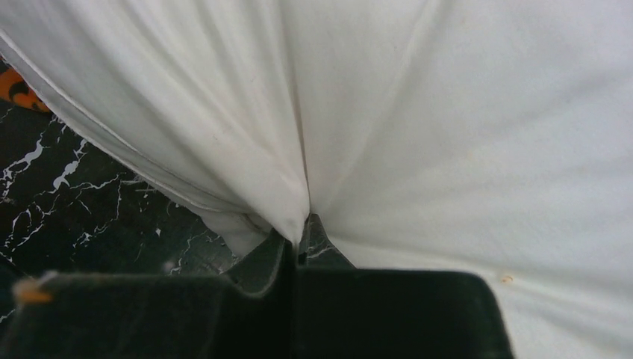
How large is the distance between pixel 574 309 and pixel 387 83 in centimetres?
20.4

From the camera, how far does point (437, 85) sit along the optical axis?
203 mm

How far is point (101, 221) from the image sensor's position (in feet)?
0.950

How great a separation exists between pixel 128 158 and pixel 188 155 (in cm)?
3.2

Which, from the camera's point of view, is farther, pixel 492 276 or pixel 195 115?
pixel 492 276

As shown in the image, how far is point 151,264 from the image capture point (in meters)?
0.290

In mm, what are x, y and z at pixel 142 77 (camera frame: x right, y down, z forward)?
(-64, -39, 119)

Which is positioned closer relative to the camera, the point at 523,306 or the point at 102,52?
the point at 102,52

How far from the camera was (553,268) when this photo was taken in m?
0.223

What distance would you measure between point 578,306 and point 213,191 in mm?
257

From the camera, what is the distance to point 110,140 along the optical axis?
13.3 cm

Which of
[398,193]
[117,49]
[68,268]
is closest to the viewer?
[117,49]

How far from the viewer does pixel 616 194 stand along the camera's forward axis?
230 mm

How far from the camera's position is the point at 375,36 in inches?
7.57

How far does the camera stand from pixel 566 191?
225 millimetres

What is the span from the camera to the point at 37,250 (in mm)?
281

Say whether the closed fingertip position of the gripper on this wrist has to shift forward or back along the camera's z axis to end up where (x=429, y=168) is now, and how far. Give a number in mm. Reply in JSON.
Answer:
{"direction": "forward", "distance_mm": 56}

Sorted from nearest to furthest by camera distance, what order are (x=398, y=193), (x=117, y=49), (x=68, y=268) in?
(x=117, y=49) < (x=398, y=193) < (x=68, y=268)

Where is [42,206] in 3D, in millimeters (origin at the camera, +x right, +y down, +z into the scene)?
(-245, 21, 285)

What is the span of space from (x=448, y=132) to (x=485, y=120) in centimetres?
2.9

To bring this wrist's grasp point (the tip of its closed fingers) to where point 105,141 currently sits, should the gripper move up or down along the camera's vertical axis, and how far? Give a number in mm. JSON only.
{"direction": "up", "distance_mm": 35}

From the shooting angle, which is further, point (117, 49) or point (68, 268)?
point (68, 268)

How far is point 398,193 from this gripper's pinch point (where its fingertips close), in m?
0.079

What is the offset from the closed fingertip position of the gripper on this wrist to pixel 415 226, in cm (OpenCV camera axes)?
(7.0, 1.0, 5.5)

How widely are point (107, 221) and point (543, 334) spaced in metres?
0.358

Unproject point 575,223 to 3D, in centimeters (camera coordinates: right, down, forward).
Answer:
(18.1, 2.8, 22.4)

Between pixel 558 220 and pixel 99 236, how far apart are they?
370 mm
